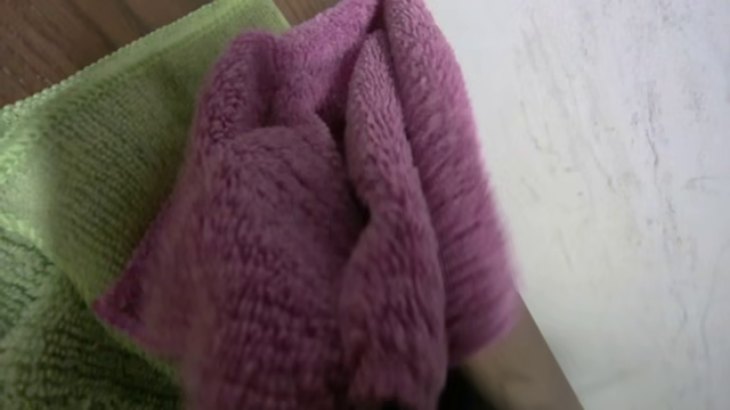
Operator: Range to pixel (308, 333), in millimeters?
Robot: 68
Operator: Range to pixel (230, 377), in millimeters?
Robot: 64
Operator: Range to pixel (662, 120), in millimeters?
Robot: 264
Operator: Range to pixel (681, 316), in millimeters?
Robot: 394
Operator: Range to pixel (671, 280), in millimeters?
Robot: 365
